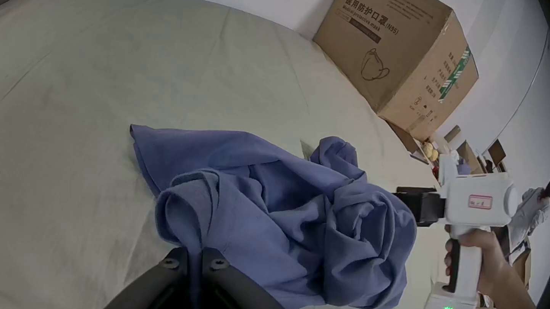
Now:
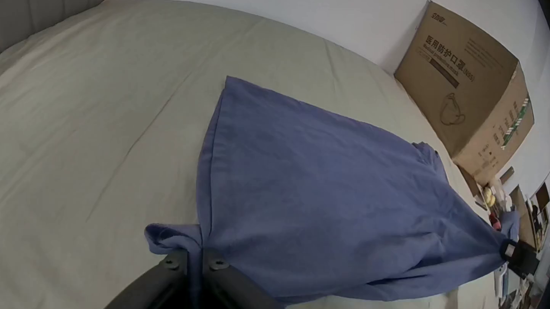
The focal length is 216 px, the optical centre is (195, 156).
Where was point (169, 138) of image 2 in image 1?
[6, 114]
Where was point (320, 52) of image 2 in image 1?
[215, 19]
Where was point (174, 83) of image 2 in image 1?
[30, 66]
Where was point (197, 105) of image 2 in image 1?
[40, 82]
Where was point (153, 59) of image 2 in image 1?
[23, 47]
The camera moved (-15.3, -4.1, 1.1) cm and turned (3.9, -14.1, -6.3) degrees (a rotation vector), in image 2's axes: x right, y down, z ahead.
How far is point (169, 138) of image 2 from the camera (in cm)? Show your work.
Match in image 1: (6, 114)
Lens distortion: too large to triangulate
Estimated depth ~ 25.9 cm
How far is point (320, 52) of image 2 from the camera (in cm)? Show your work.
Match in image 1: (215, 19)
Lens distortion: too large to triangulate
Estimated depth ~ 59.3 cm
